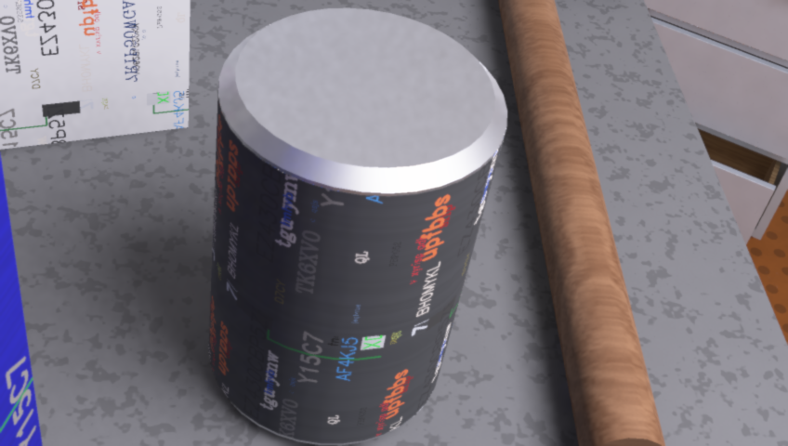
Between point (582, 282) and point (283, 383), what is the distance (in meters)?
0.110

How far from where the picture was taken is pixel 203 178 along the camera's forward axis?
15.75 inches

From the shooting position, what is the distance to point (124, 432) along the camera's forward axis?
0.317m

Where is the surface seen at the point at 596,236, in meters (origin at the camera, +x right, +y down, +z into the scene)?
(0.069, 0.005, 0.370)

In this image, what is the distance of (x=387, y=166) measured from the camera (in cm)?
25.0

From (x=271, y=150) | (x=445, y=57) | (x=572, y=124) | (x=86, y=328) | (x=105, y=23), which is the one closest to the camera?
(x=271, y=150)

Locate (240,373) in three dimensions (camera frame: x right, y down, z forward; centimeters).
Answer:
(-4.4, 4.3, 31.1)

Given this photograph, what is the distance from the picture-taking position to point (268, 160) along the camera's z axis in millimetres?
252

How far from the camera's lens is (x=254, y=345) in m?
0.298

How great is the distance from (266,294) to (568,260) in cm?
12.4

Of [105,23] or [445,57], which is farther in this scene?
[105,23]

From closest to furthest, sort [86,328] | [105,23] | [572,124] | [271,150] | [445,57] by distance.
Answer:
[271,150]
[445,57]
[86,328]
[105,23]
[572,124]

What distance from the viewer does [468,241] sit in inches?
11.22

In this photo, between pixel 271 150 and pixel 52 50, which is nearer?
pixel 271 150

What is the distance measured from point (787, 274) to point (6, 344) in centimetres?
174.8

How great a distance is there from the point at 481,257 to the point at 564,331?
52mm

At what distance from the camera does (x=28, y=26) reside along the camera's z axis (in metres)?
0.364

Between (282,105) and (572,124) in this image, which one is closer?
(282,105)

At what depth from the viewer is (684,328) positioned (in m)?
0.380

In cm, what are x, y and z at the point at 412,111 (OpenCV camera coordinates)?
(0.4, -2.8, 26.7)

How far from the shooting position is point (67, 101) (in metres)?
0.390

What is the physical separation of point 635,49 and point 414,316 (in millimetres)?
264

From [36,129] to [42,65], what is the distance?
29 mm
